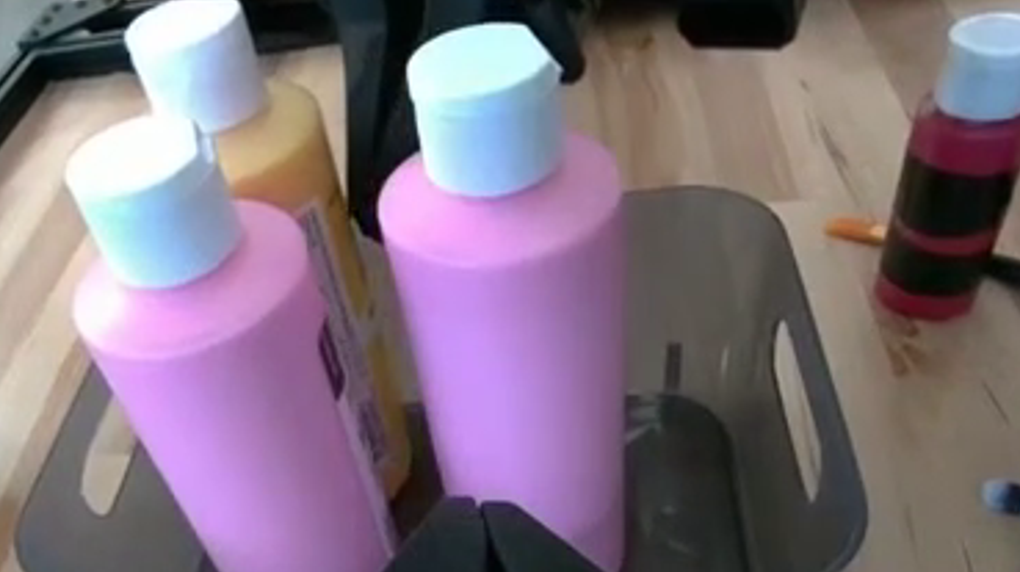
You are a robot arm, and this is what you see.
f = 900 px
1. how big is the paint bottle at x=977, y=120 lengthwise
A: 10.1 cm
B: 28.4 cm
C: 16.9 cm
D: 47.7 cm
A
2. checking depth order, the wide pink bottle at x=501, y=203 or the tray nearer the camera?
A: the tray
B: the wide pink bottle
B
